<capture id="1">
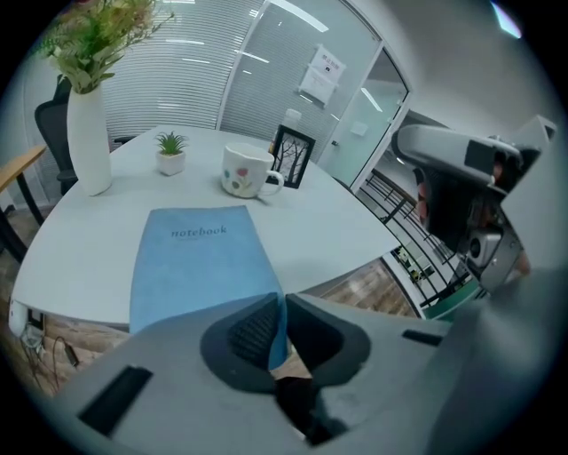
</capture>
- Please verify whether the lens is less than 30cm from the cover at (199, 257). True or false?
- true
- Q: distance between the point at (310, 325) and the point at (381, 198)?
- approx. 277.6cm
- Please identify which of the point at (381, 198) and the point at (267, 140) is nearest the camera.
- the point at (267, 140)
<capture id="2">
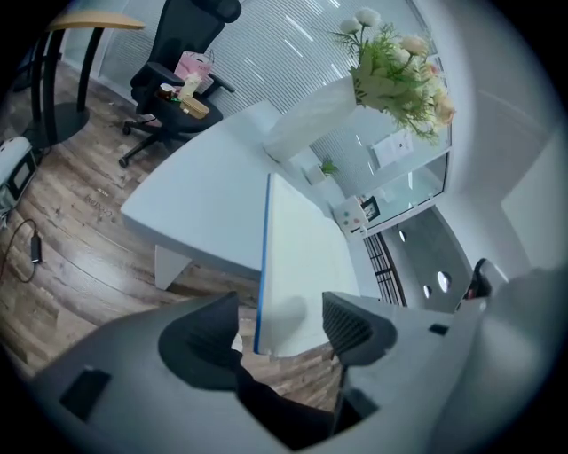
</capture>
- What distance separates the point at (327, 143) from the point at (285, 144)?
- approx. 113.3cm
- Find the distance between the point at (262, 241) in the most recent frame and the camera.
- approx. 12.6cm
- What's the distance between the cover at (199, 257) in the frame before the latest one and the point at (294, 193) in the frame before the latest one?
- approx. 29.8cm
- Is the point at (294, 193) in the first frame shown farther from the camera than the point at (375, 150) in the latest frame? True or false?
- false
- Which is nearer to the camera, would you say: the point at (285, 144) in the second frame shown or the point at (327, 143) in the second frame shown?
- the point at (285, 144) in the second frame shown
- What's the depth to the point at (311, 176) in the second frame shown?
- approx. 34.8cm
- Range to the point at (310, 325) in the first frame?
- approx. 7.4cm
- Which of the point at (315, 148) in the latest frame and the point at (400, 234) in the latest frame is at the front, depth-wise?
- the point at (315, 148) in the latest frame
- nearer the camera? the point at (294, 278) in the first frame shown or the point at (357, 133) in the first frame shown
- the point at (294, 278) in the first frame shown
